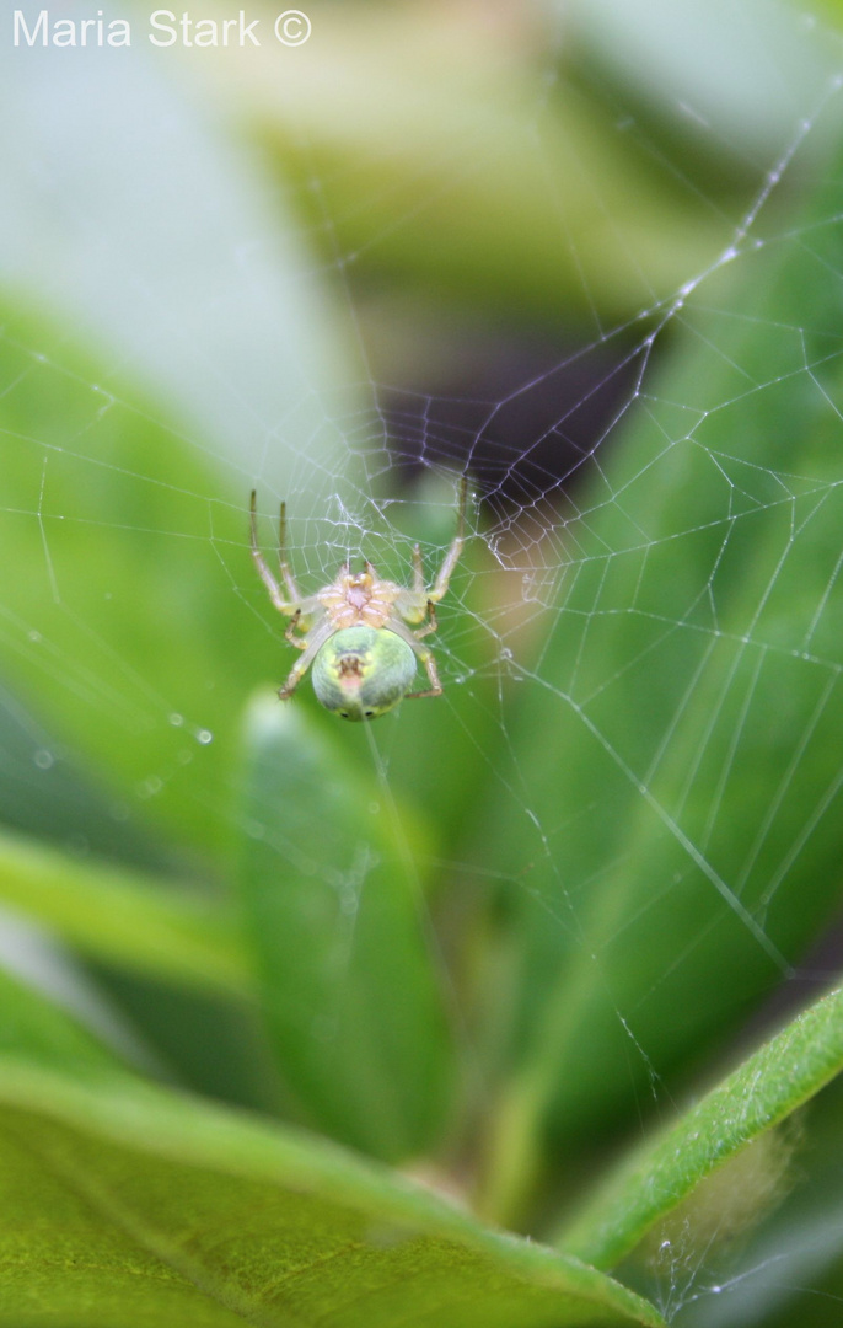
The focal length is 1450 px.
Measured in 3D, the distance from the green spider @ <361, 627> to the blurred green leaf @ <343, 938> is 0.8 inches.
